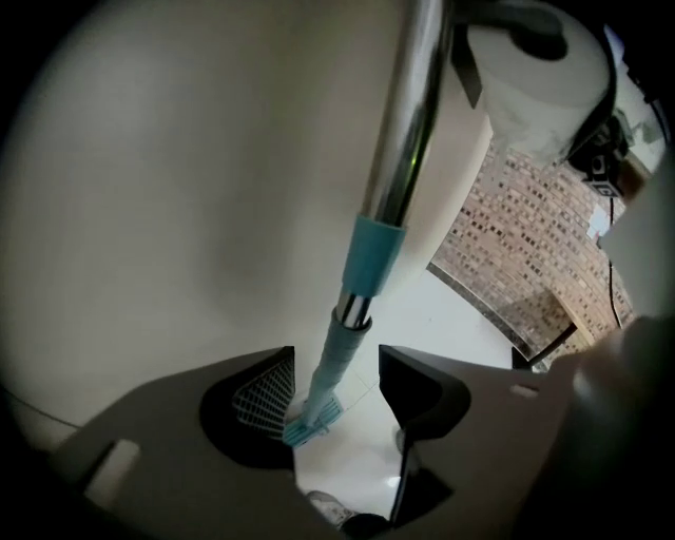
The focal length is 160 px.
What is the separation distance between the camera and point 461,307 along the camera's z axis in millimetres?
1493

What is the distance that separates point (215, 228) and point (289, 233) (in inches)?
1.92

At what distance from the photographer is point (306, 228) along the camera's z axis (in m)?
0.12

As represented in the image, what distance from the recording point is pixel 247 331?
0.466ft

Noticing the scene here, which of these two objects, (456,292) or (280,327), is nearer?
(280,327)

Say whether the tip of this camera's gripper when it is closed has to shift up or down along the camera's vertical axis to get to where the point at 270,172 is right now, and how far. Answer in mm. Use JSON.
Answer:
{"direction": "up", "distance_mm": 108}

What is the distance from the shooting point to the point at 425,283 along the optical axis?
1704 millimetres

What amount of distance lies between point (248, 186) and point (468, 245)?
2.08m

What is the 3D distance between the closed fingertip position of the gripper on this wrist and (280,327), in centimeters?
9.6

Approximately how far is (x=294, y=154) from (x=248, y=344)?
0.18 m

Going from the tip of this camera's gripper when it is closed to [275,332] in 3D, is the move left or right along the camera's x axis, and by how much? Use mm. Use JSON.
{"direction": "left", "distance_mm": 80}

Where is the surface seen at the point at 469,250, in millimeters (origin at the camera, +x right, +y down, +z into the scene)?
(1490, -208, 1478)

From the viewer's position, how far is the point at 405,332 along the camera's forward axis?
1.13 metres

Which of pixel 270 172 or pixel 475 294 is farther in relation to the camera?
pixel 475 294

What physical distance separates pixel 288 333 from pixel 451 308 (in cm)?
182.7

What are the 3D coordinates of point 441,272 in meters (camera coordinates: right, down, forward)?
(1.356, 0.048, 1.855)

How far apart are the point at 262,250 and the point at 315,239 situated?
44 mm

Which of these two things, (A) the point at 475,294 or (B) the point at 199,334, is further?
(A) the point at 475,294

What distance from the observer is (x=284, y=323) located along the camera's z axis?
172 millimetres

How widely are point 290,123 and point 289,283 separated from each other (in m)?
0.12

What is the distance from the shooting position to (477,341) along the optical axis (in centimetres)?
117.3

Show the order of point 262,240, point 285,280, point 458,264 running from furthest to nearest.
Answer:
point 458,264, point 285,280, point 262,240

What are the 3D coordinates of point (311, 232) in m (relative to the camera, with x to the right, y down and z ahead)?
(-0.020, -0.029, 0.122)

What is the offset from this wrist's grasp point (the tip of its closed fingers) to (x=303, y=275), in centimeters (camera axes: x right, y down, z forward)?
(-4.0, -4.7, 3.7)

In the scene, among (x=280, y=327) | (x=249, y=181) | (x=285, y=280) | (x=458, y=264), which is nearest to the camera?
(x=249, y=181)

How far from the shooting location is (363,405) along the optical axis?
586 millimetres

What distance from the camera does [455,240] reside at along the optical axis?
1.58 meters
